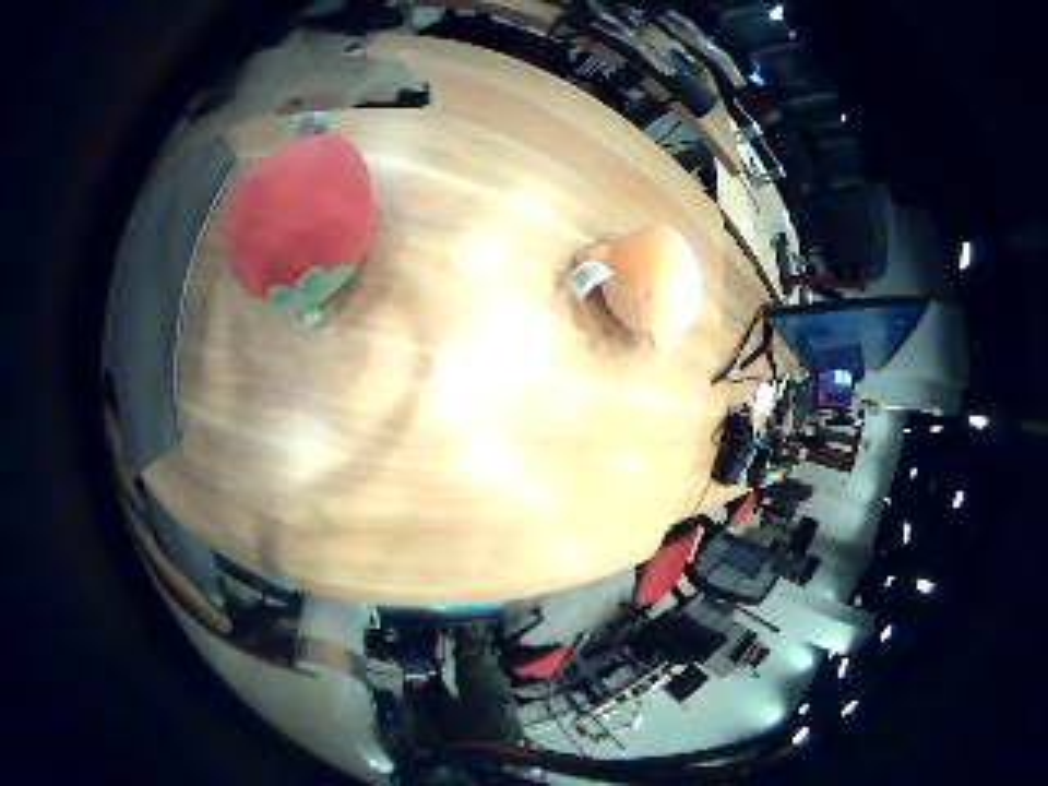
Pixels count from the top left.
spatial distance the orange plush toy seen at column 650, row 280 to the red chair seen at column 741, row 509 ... 223.7 centimeters
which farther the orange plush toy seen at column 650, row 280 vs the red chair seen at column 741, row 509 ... The red chair
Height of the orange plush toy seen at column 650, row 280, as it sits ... 10.1 centimeters
